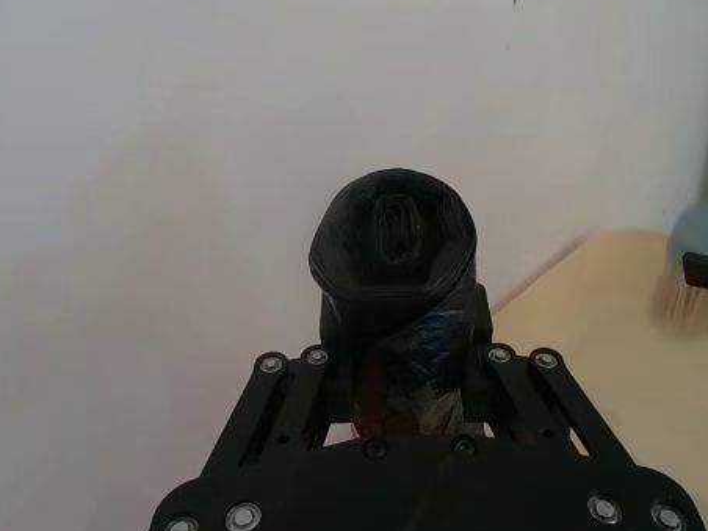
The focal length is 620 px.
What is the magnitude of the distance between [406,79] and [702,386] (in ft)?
1.206

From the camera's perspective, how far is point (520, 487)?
0.105 metres

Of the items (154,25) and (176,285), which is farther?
(176,285)

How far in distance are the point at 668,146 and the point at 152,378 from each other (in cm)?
62.7

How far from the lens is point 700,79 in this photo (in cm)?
68.7

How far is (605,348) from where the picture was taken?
0.556m

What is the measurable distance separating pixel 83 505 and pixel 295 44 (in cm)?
22.9

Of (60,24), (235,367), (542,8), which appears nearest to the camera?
(60,24)

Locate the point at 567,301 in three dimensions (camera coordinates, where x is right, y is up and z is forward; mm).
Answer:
(197, -33, 559)

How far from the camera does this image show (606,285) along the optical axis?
1.894 feet

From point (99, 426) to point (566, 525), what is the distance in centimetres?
23.2

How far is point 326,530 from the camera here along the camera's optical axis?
0.100m

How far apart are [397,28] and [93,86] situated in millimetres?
169

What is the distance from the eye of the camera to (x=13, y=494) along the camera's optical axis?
255 mm

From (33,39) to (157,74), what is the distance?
4.6 cm

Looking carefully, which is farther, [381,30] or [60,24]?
[381,30]

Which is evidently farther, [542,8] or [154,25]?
[542,8]

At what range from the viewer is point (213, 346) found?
0.309 meters

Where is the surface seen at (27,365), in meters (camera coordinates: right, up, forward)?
(-0.126, -0.039, 0.244)

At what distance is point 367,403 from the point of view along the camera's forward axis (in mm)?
163

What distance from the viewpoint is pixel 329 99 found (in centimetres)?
31.2

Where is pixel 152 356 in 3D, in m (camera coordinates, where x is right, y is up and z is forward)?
(-0.091, -0.041, 0.285)

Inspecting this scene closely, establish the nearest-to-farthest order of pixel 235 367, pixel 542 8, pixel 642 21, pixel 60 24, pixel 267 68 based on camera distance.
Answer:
1. pixel 60 24
2. pixel 267 68
3. pixel 235 367
4. pixel 542 8
5. pixel 642 21
